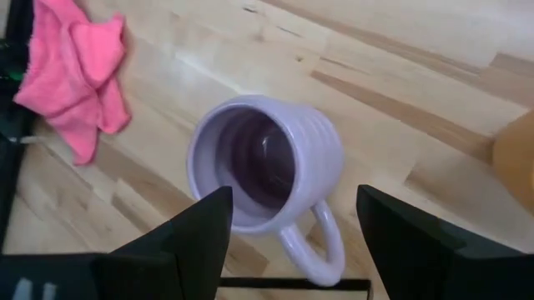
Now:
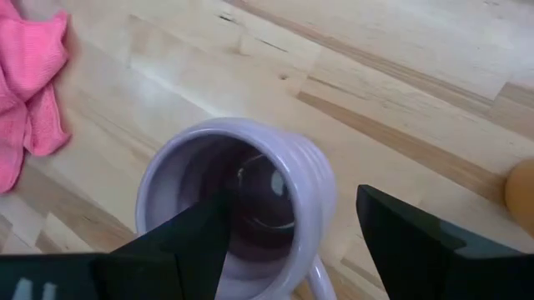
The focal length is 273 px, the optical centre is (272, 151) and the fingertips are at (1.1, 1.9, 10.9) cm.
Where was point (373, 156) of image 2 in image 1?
[376, 124]
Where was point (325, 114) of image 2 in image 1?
[334, 89]
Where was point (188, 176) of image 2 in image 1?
[222, 143]
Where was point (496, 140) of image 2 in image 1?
[486, 106]
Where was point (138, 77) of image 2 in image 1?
[181, 66]
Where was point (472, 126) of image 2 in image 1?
[464, 94]
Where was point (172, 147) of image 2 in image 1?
[207, 120]
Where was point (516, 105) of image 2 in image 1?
[504, 73]
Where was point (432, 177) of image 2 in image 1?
[428, 141]
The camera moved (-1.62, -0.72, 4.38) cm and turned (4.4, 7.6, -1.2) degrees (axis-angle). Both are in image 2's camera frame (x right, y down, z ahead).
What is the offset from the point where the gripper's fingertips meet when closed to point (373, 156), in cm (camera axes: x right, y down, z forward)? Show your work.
Same point in image 1: (376, 124)
Lens distortion: small
With the camera's turn undone = (376, 124) rotated by (-4.4, -7.6, 1.2) degrees = (336, 147)
Disparity in x = 336 − 373 = -37 px
Pixels from centre = 336 − 272 = 64 px
Depth = (focal length × move right − pixels from centre × move ahead) ÷ disparity = (273 × (-1.62) − 64 × 4.38) ÷ (-37) = (-442.26 − 280.32) ÷ (-37) = -722.58 ÷ (-37) = 19.5 cm
Right of the camera = (x − centre x) × depth ÷ focal length = (373 − 272) × 19.5 ÷ 273 = 7.2 cm
Down from the camera = (y − centre y) × depth ÷ focal length = (156 − 151) × 19.5 ÷ 273 = 0.4 cm
Offset = (right, down, depth) − fingertips = (7.2, 0.4, 19.5) − (1.1, 1.9, 10.9) = (6.1, -1.5, 8.6) cm
Is that point where the fingertips would close? no
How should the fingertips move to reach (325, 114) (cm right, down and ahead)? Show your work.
Same point in image 1: (334, 89)
Lens distortion: small
With the camera's turn undone = (334, 89) rotated by (-4.4, -7.6, 1.2) degrees = (297, 113)
Disparity in x = 297 − 325 = -28 px
Pixels from centre = 297 − 272 = 25 px
Depth = (focal length × move right − pixels from centre × move ahead) ÷ disparity = (273 × (-1.62) − 25 × 4.38) ÷ (-28) = (-442.26 − 109.5) ÷ (-28) = -551.76 ÷ (-28) = 19.7 cm
Right of the camera = (x − centre x) × depth ÷ focal length = (325 − 272) × 19.7 ÷ 273 = 3.8 cm
Down from the camera = (y − centre y) × depth ÷ focal length = (114 − 151) × 19.7 ÷ 273 = -2.7 cm
Offset = (right, down, depth) − fingertips = (3.8, -2.7, 19.7) − (1.1, 1.9, 10.9) = (2.7, -4.6, 8.8) cm
Is that point where the fingertips would close? no
